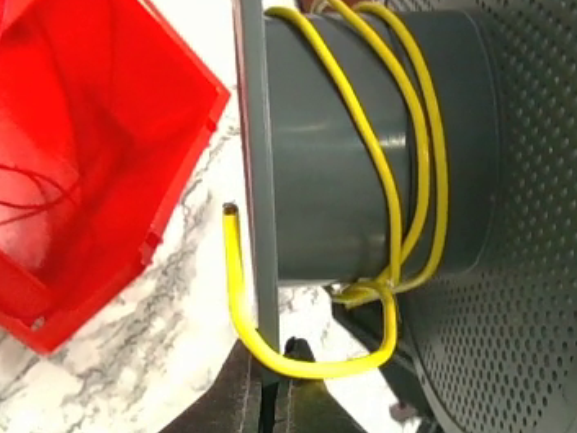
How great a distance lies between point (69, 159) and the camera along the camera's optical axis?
38.4 centimetres

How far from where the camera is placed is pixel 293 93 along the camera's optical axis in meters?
0.156

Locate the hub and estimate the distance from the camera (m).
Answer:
[335,152], 0.158 m

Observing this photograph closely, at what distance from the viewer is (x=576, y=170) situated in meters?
0.133

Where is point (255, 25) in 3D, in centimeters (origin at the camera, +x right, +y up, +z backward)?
(-0.5, 2.8, -9.8)

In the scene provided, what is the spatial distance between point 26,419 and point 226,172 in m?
0.236

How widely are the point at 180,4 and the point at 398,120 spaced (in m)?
0.387

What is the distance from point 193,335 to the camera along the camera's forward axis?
418 millimetres

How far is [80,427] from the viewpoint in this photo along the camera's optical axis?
0.339 m

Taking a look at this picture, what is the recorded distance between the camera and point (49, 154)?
375 mm

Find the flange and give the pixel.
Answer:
[247, 120]

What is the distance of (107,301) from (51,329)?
2.8 cm

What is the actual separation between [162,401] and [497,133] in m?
0.289

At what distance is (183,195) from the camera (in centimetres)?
45.0

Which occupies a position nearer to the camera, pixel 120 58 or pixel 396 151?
pixel 396 151

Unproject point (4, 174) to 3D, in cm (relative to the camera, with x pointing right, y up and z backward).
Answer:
(-15.2, 2.2, -34.8)

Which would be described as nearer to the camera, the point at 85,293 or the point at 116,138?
the point at 85,293

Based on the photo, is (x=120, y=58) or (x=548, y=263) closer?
(x=548, y=263)

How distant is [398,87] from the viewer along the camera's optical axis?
0.164 meters
